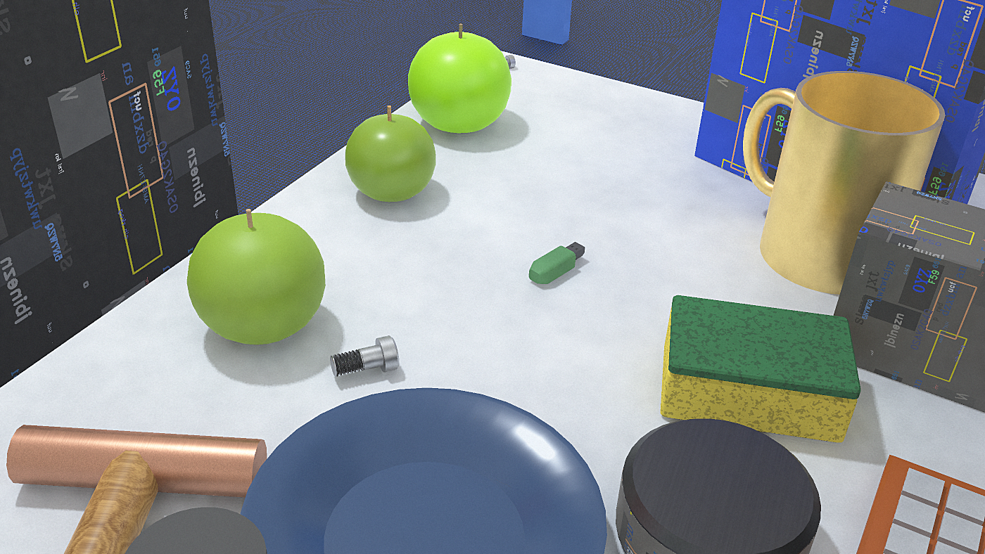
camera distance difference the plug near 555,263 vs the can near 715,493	0.172 m
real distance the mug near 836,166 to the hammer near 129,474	0.400 m
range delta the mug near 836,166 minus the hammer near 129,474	0.122 m
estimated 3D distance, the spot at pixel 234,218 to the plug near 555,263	0.189 m
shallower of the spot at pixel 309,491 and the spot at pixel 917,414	the spot at pixel 309,491
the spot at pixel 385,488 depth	0.458 m
